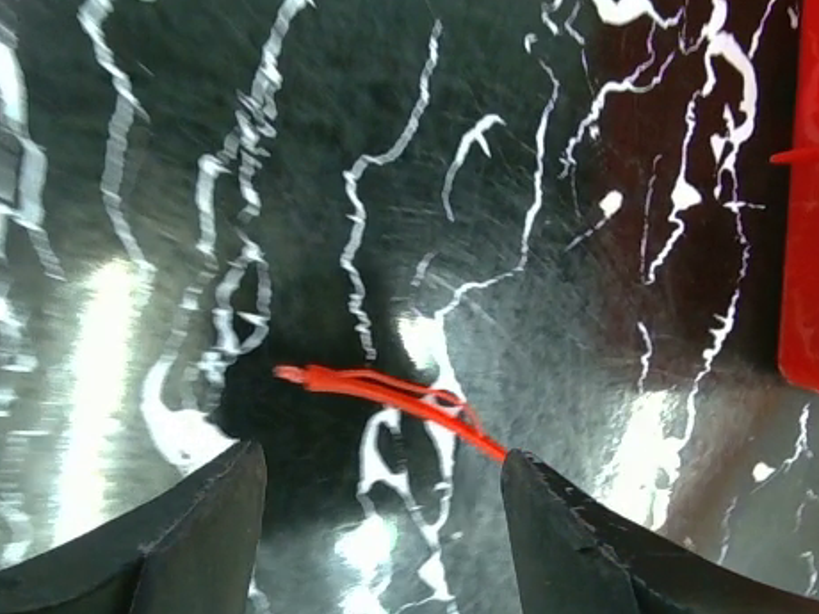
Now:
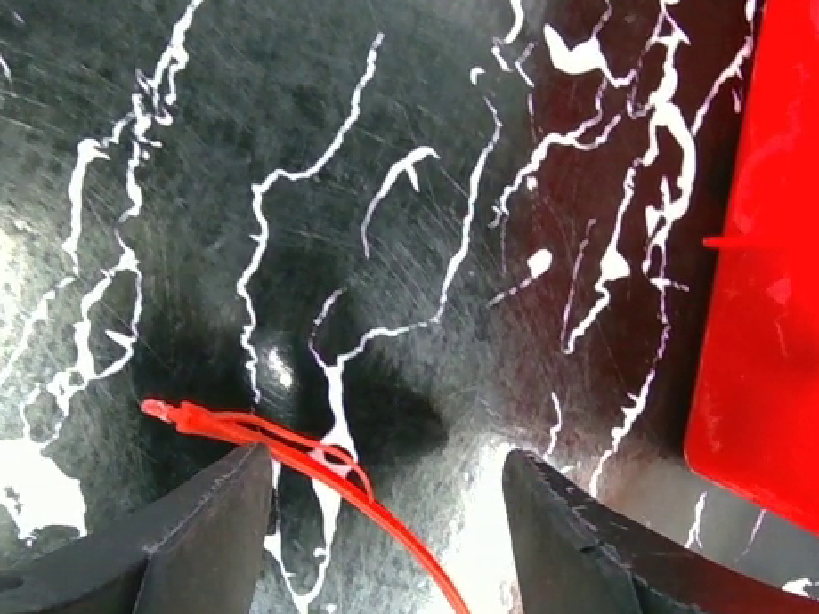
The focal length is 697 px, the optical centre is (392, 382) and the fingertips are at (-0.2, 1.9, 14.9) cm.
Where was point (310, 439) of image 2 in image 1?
[421, 386]
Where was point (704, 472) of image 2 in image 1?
[803, 382]
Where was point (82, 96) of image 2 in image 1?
[201, 123]
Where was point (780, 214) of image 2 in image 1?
out of view
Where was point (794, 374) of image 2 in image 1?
out of view
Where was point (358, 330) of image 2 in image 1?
[452, 286]
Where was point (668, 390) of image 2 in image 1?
[755, 308]
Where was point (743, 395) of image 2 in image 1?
out of view
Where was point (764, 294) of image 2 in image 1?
out of view
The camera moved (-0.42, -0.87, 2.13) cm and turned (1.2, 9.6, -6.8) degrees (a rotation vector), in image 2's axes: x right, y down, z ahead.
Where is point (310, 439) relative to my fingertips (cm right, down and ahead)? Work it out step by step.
In image 1: (421, 386)
Lens distortion: small
Without the rotation = (421, 386) rotated by (-1.2, -9.6, 6.8) degrees = (302, 397)
Shift in y = 397 - 439 = -42 px
Pixels from centre = 397 - 382 = 15 px
Depth = (focal length * move down - pixels from centre * move ahead) / shift = (697 * (-0.87) - 15 * 2.13) / (-42) = (-606.39 - 31.95) / (-42) = -638.34 / (-42) = 15.2 cm
Right of the camera = (x - centre x) * depth / focal length = (310 - 392) * 15.2 / 697 = -1.8 cm
Down from the camera = (y - centre y) * depth / focal length = (439 - 382) * 15.2 / 697 = 1.2 cm
From the fingertips = (right, down, depth) - fingertips = (-1.8, 1.2, 15.2) - (-0.2, 1.9, 14.9) = (-1.6, -0.7, 0.3) cm
Between the fingers? maybe
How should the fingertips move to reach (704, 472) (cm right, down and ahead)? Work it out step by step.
In image 1: (803, 382)
Lens distortion: small
Without the rotation = (803, 382) rotated by (-1.2, -9.6, 6.8) degrees = (656, 434)
Shift in x = 656 - 704 = -48 px
Pixels from centre = 656 - 392 = 264 px
Depth = (focal length * move right - pixels from centre * move ahead) / shift = (697 * (-0.42) - 264 * 2.13) / (-48) = (-292.74 - 562.32) / (-48) = -855.06 / (-48) = 17.8 cm
Right of the camera = (x - centre x) * depth / focal length = (704 - 392) * 17.8 / 697 = 8.0 cm
Down from the camera = (y - centre y) * depth / focal length = (472 - 382) * 17.8 / 697 = 2.3 cm
From the fingertips = (right, down, depth) - fingertips = (8.0, 2.3, 17.8) - (-0.2, 1.9, 14.9) = (8.2, 0.4, 2.9) cm
Between the fingers? no
